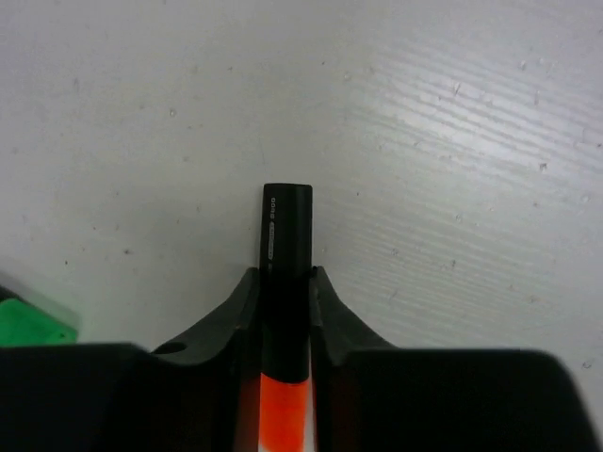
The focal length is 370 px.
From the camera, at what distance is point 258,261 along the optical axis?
0.496 ft

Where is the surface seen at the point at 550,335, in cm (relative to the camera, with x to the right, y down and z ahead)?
(9.7, 4.2, 14.5)

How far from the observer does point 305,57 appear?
14.1 centimetres

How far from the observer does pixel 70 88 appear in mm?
151

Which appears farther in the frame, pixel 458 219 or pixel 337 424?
pixel 458 219

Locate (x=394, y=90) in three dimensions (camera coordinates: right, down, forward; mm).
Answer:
(34, -52, 140)

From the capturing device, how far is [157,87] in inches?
5.80

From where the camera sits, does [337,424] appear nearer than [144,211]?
Yes

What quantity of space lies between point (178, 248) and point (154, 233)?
0.012 metres

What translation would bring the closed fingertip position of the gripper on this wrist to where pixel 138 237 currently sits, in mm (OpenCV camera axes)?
(-64, -15, 6)

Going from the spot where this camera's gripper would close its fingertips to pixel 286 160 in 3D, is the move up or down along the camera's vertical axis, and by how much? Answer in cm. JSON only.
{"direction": "up", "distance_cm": 4.6}

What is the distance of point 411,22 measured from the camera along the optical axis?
13.7 cm

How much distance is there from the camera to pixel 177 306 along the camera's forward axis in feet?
0.514

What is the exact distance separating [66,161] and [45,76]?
35 millimetres

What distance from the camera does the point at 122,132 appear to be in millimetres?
151

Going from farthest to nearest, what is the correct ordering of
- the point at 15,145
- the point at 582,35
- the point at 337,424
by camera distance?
the point at 15,145 > the point at 582,35 > the point at 337,424

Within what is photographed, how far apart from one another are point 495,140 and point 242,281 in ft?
0.349

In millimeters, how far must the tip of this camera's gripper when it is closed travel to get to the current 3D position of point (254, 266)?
15

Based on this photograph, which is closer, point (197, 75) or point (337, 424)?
point (337, 424)

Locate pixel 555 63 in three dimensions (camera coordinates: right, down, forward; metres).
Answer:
(0.092, -0.060, 0.134)

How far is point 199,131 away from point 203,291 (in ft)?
0.214

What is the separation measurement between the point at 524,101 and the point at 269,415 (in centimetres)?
15.0

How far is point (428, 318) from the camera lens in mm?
148

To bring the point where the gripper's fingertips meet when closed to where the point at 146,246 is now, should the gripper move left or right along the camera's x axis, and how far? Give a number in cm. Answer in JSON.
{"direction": "left", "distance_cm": 6.0}

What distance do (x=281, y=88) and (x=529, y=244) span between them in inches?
4.43

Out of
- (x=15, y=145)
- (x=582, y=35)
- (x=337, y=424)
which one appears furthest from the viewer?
(x=15, y=145)

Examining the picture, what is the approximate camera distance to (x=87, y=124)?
0.151 m
